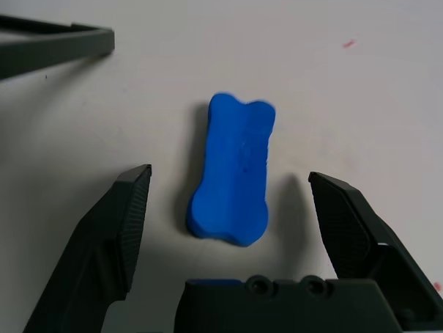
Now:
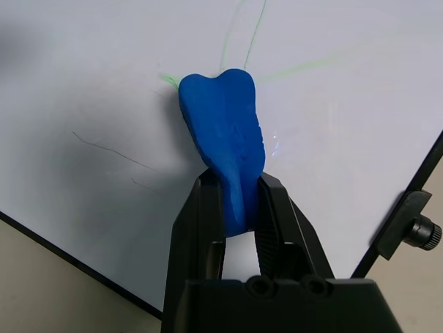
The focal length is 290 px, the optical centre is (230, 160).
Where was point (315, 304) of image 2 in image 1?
on the gripper
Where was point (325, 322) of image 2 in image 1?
on the gripper
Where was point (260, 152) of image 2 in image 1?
moved
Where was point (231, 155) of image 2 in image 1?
moved
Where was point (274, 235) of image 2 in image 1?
on the gripper
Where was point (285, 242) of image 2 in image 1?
on the gripper
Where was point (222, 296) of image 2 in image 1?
on the gripper
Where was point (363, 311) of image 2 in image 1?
on the gripper
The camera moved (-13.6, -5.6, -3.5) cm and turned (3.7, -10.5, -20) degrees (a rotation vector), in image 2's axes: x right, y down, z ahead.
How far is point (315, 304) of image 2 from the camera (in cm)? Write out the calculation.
Same point in image 1: it moves with the camera, so can't triangulate
Estimated depth ≈ 6.4 cm
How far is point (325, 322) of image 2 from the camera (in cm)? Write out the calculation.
Same point in image 1: it moves with the camera, so can't triangulate
Estimated depth ≈ 6.0 cm
